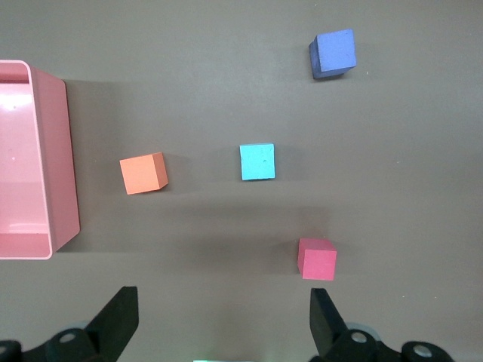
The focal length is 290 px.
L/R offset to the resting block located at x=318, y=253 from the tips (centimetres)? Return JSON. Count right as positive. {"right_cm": 14.4}
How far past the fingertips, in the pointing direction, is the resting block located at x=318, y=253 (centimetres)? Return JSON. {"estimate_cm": 35.9}
